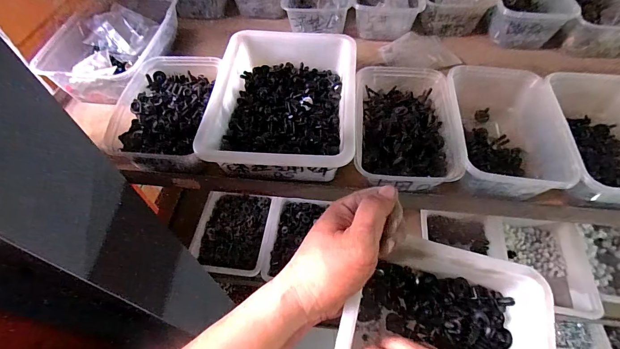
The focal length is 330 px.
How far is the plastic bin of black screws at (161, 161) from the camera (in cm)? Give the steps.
Endpoints: (106, 152), (219, 59)
Physical size ≈ 19.0 cm
Apparent size = √((219 - 106)² + (152 - 59)²) = 146 px
Distance = focal length × physical size / apparent size = 330 × 19.0 / 146 = 42.9 cm
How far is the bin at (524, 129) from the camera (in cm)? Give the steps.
Endpoints: (461, 179), (580, 178)
Physical size ≈ 14.2 cm
Apparent size = √((580 - 461)² + (179 - 178)²) = 119 px
Distance = focal length × physical size / apparent size = 330 × 14.2 / 119 = 39.4 cm
